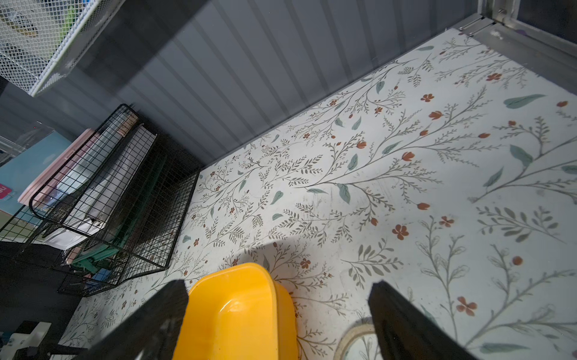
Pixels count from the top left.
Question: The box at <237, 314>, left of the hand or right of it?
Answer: Left.

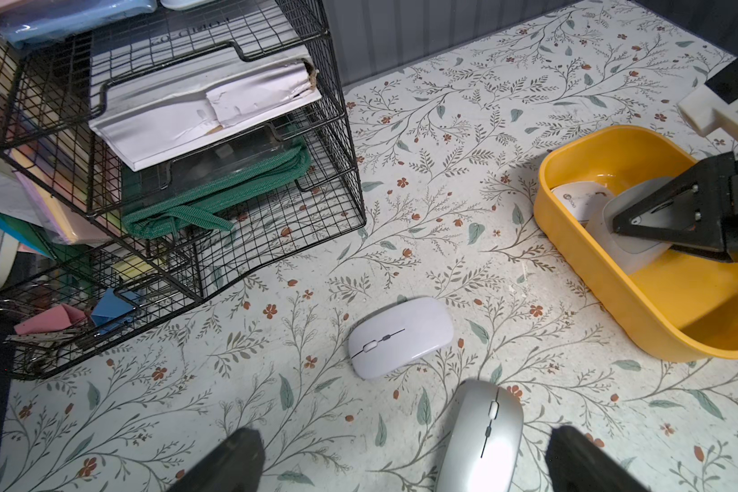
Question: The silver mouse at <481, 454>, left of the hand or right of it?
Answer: Right.

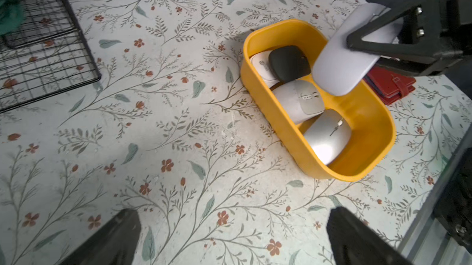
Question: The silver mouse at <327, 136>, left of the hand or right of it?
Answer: Right.

